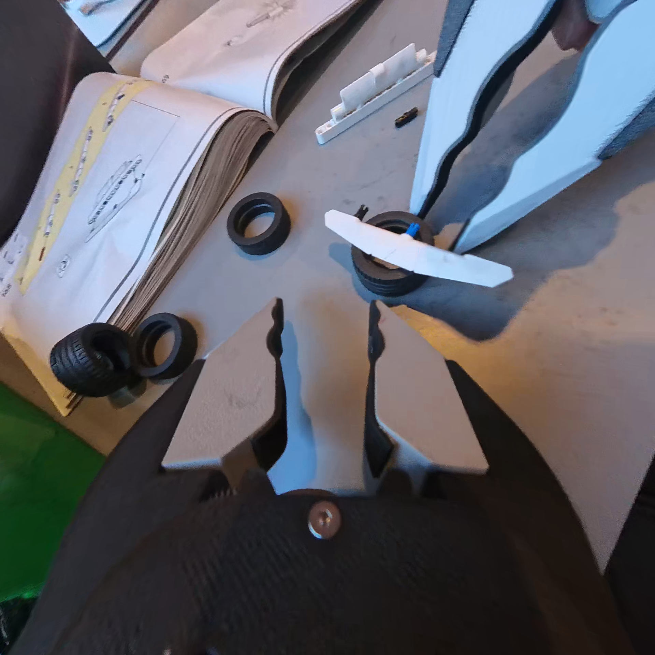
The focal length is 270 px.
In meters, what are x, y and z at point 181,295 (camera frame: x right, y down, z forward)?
(-0.107, -0.023, 0.201)

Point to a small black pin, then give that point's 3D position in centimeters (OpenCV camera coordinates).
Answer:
(406, 117), at (5.4, -14.4, 18.8)

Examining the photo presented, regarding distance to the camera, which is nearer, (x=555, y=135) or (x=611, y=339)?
(x=555, y=135)

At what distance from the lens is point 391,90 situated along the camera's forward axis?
19.5cm

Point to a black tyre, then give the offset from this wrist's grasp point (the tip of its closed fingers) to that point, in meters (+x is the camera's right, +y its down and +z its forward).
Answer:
(388,281), offset (0.032, -0.008, -0.011)

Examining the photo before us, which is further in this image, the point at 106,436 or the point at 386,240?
the point at 106,436

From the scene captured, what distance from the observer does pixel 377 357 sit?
0.103m

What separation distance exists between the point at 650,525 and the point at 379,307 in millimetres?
228

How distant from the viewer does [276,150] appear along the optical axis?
21.8cm

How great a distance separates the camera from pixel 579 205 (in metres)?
0.146

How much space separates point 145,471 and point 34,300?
0.833ft

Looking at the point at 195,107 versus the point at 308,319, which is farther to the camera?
the point at 195,107

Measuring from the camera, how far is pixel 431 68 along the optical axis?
0.194 meters

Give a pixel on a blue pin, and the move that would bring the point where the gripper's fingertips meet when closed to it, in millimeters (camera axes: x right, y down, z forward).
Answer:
[412, 228], offset (43, -34, -15)

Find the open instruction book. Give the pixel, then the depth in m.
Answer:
(124, 212), 0.197 m

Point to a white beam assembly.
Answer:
(375, 99)

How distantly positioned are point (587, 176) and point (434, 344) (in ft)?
0.407

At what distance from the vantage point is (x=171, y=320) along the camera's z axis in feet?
0.586

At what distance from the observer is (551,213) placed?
14.8 cm

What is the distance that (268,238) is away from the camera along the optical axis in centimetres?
17.9

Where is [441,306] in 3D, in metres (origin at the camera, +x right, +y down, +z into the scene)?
(0.062, -0.011, 0.150)

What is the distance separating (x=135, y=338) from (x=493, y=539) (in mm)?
209
